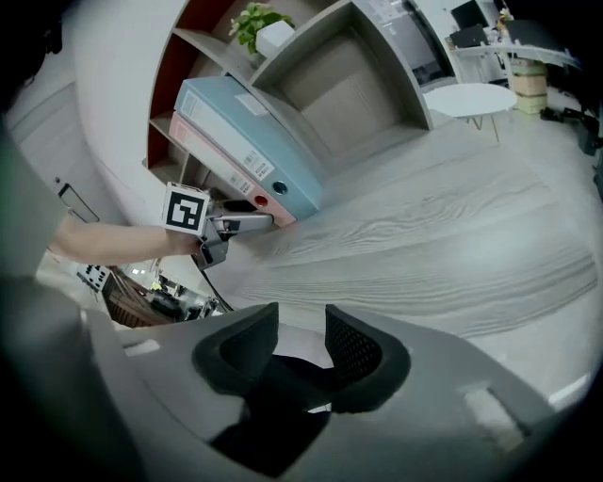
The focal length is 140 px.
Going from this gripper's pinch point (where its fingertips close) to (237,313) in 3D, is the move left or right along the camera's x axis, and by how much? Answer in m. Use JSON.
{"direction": "left", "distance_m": 0.036}

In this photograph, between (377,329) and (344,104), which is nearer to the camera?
(377,329)

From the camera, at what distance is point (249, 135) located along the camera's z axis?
18.5 centimetres

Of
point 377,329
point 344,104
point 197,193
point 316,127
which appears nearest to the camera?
point 377,329

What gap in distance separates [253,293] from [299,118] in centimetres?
42.4

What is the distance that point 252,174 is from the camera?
0.767 ft

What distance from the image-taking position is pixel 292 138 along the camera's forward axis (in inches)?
10.74

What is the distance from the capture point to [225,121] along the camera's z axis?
16.2 cm

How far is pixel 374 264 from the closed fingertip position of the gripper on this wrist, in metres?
0.091

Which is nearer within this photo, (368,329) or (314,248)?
(368,329)

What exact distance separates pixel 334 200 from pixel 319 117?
0.271 m

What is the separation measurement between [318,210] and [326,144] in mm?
255

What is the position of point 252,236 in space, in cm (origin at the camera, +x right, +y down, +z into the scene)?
(-16.2, 0.6, 44.7)

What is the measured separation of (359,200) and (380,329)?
0.617ft

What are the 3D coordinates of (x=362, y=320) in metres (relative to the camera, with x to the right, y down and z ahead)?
(0.037, 0.052, 0.075)

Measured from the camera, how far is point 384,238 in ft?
0.476

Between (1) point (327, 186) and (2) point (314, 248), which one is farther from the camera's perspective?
(1) point (327, 186)

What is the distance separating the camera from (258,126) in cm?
20.4

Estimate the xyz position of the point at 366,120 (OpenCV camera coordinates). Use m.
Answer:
(0.173, -0.306, 0.298)

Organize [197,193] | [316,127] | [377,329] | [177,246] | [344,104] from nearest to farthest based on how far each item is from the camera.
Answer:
[377,329] → [197,193] → [177,246] → [344,104] → [316,127]

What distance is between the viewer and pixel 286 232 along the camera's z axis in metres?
0.306

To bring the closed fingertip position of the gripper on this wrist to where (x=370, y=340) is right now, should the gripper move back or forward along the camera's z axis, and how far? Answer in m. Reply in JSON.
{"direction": "back", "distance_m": 0.050}

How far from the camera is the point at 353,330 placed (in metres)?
0.070

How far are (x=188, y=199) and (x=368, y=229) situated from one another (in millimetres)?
252

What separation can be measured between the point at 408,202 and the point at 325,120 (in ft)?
1.115

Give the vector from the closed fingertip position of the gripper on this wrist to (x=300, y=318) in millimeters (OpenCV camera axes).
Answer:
(5, 48, 50)

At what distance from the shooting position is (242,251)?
424 mm
